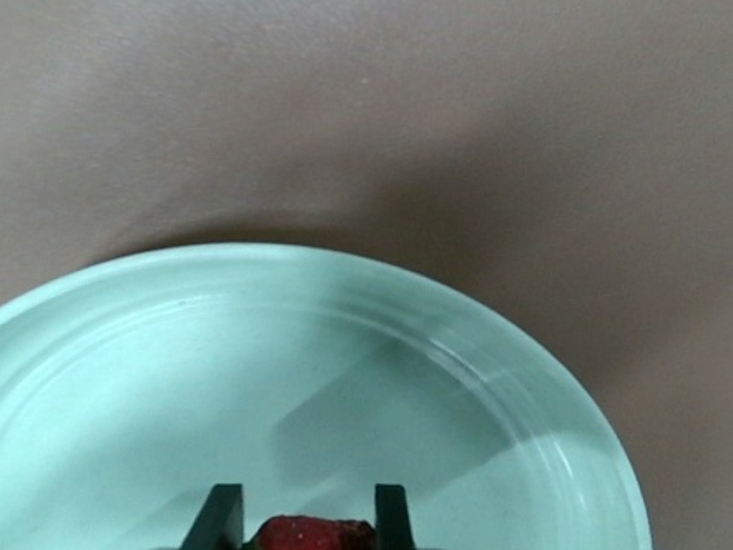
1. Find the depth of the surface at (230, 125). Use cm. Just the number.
14.7
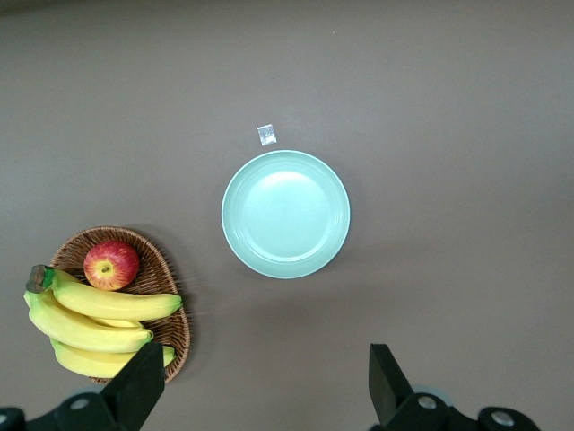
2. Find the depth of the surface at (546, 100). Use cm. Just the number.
52.2
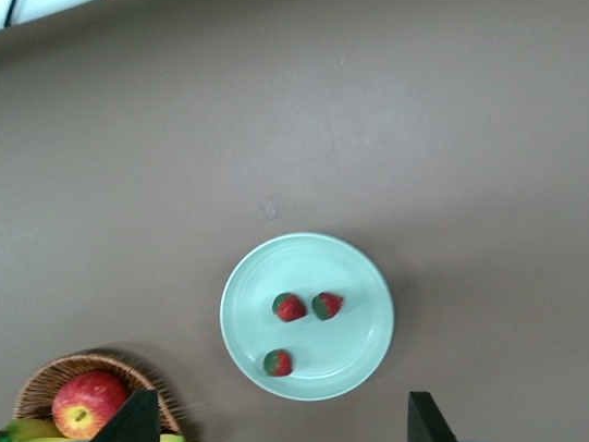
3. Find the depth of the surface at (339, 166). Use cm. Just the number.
47.8
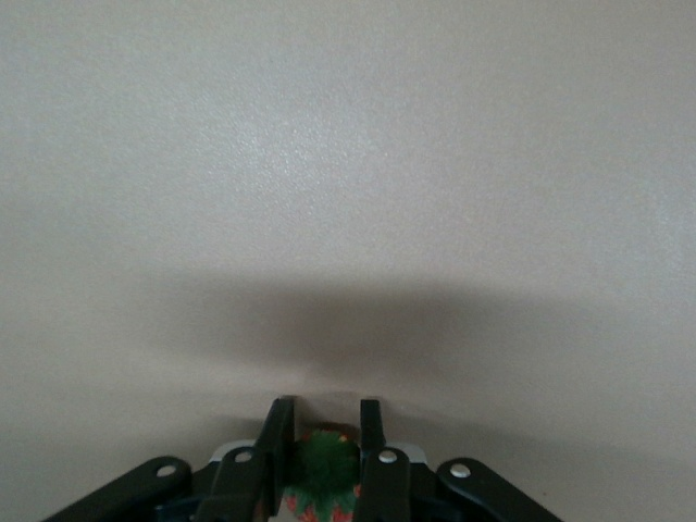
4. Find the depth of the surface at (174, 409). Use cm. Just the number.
16.1
